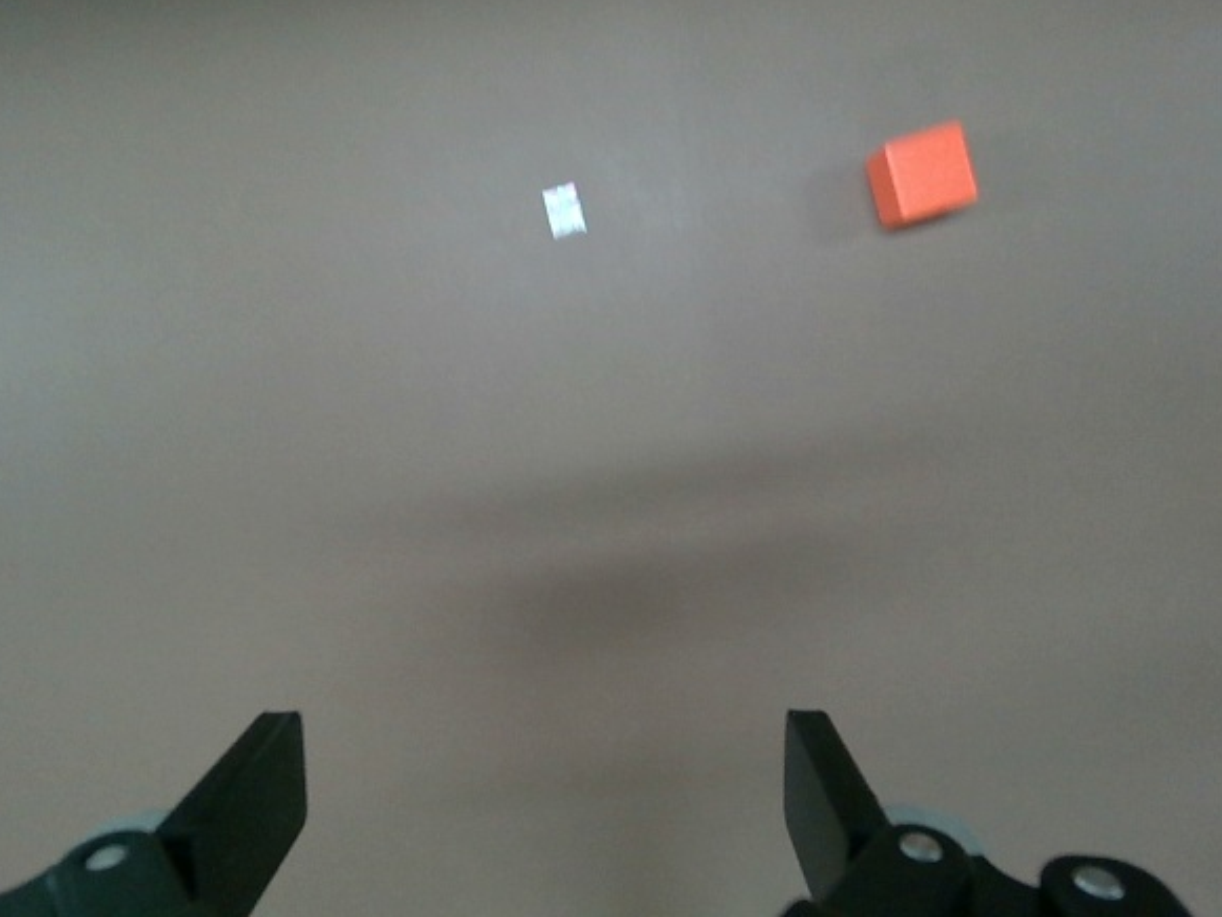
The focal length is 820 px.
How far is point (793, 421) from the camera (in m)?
0.586
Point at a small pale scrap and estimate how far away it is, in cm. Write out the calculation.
Location: (560, 200)
Edges: (558, 185), (570, 234)
Span in pixels = √((570 - 558)² + (234 - 185)²) = 50 px
Actual span ≈ 3.5 cm
Distance = focal length × actual span / span in pixels = 820 × 3.5 / 50 = 57.4 cm
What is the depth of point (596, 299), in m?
0.582
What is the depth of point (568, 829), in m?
0.638
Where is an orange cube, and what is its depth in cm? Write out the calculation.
Location: (920, 175)
Edges: (871, 191), (967, 161)
Span in pixels = √((967 - 871)² + (191 - 161)²) = 101 px
Actual span ≈ 6.2 cm
Distance = focal length × actual span / span in pixels = 820 × 6.2 / 101 = 50.3 cm
